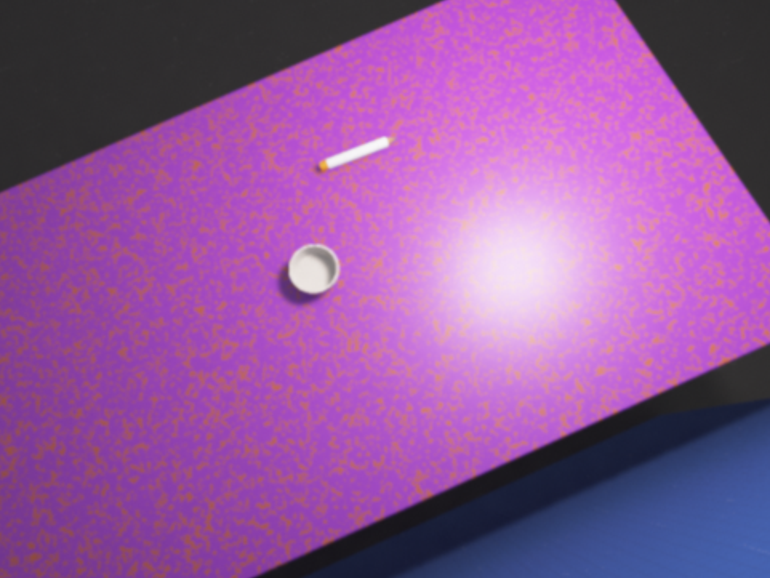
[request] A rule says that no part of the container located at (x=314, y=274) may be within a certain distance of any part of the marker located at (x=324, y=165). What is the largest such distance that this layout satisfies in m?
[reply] 0.146
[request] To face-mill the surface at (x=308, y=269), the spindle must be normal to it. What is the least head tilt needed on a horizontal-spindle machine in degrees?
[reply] 89
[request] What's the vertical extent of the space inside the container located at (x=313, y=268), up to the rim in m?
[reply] 0.030
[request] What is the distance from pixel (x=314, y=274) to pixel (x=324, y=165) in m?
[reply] 0.195
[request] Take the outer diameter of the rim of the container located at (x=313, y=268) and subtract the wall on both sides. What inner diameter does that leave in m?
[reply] 0.076
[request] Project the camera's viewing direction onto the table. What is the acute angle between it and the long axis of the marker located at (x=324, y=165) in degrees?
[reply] 70
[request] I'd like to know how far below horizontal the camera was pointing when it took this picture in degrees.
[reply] 75
